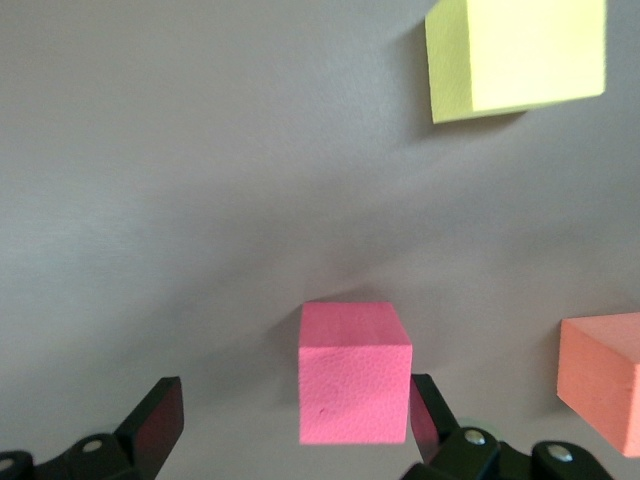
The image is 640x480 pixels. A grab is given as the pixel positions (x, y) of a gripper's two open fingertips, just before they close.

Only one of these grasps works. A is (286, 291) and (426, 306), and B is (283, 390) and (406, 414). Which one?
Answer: B

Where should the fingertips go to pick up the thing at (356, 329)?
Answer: [[280, 360], [415, 371]]

